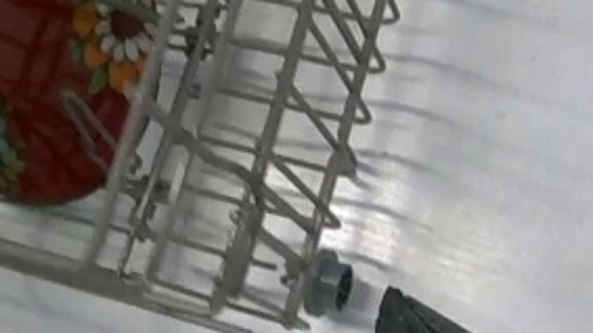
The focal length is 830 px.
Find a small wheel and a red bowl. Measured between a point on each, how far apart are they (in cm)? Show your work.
Small wheel: pixel (330, 277), depth ~ 42.2 cm
Red bowl: pixel (36, 57), depth ~ 43.5 cm
Difference in the image plane ~ 19.1 cm
Depth difference = 43.5 - 42.2 = 1.3 cm
Distance = sqrt(difference in the image plane**2 + depth difference**2) = sqrt(19.1**2 + 1.3**2) = 19.1 cm
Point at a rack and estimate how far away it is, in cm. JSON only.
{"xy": [208, 229], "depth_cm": 50.2}
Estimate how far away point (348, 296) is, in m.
0.44
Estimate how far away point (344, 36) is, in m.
0.48
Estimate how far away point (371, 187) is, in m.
0.46
